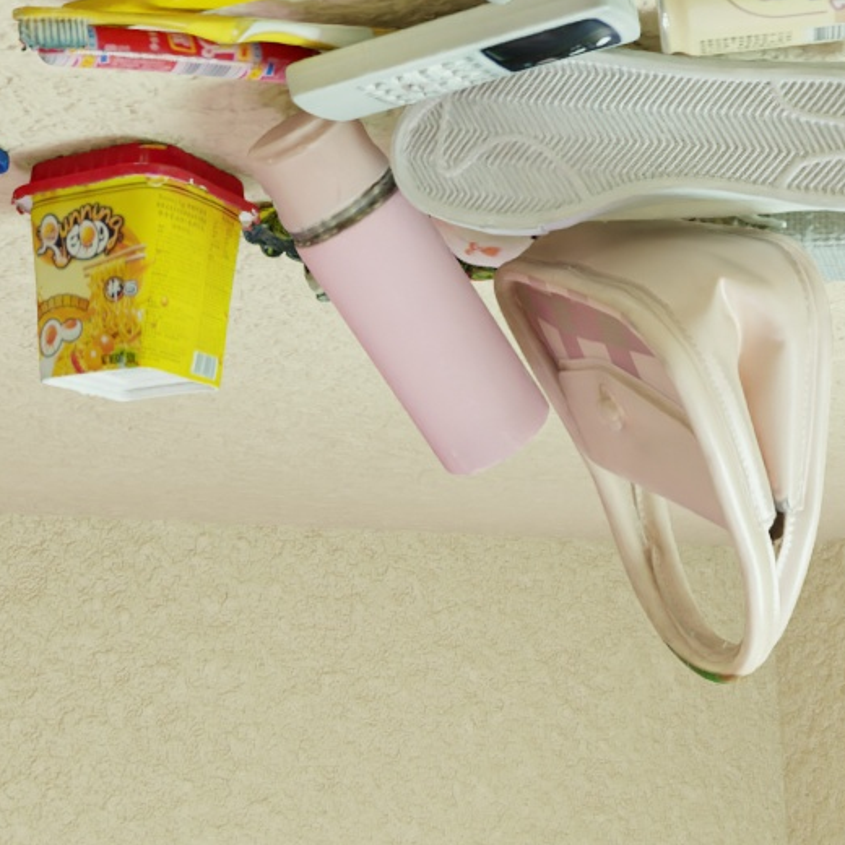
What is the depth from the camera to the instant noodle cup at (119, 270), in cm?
83.9
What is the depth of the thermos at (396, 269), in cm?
76.3
